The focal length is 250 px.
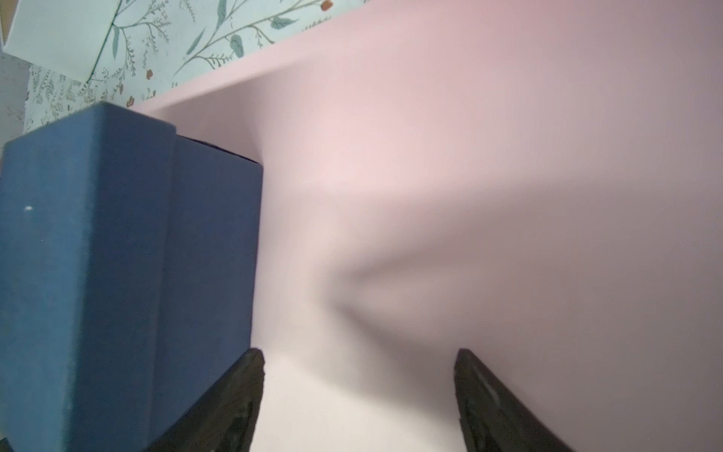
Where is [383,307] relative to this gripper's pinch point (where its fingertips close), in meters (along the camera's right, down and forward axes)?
(0.011, -0.014, 0.020)

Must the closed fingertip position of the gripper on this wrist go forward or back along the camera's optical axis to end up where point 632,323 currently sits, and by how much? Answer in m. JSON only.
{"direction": "back", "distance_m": 0.017}

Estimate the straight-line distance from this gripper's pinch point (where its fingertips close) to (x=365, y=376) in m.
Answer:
0.027

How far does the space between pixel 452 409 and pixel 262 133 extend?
0.543ft

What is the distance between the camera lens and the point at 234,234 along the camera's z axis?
0.445 feet

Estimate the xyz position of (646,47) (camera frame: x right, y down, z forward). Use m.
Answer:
(0.093, -0.052, 0.081)

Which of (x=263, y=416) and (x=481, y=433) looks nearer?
(x=481, y=433)

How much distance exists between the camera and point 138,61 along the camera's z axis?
0.250 metres

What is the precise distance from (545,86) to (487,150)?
0.028 m

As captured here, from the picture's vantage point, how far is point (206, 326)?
0.122 m

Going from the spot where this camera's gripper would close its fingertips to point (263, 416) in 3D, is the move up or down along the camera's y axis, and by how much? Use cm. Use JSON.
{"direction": "down", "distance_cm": 5.2}

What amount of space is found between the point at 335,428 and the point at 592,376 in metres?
0.106

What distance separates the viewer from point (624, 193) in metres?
0.081

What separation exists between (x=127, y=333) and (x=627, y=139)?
18.6 centimetres

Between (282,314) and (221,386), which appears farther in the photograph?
(282,314)

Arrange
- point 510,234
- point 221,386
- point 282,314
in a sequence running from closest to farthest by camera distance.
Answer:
point 221,386
point 510,234
point 282,314

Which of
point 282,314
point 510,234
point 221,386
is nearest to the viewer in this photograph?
point 221,386

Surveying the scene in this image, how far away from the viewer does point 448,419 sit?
0.100 metres

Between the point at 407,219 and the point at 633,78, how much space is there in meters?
0.086

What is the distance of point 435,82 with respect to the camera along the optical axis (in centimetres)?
11.1

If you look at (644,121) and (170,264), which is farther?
(170,264)

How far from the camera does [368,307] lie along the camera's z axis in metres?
0.118

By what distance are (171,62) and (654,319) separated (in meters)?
0.330

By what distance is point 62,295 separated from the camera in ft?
0.292

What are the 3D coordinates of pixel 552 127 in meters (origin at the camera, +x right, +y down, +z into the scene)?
(0.070, -0.031, 0.091)

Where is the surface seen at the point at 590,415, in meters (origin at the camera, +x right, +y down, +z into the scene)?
(0.075, 0.058, 0.081)

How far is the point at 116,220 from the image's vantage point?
0.094 meters
